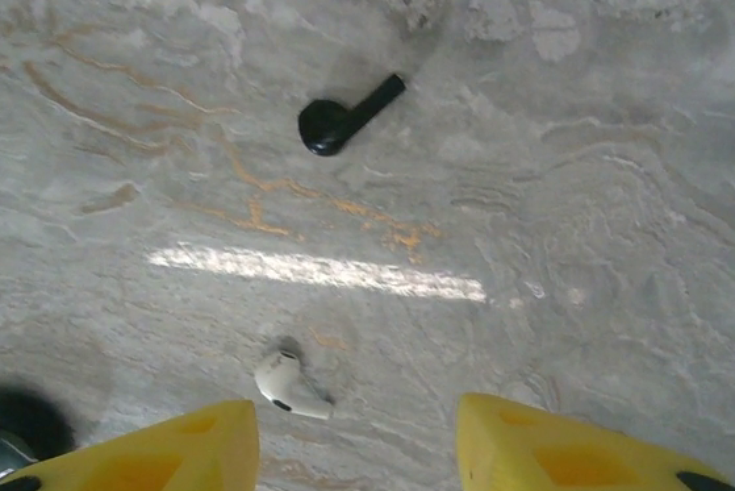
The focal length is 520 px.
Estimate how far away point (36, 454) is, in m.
0.209
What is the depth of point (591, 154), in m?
0.143
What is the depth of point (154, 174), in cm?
17.0
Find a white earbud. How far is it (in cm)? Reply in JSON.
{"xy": [280, 381], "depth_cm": 17.7}
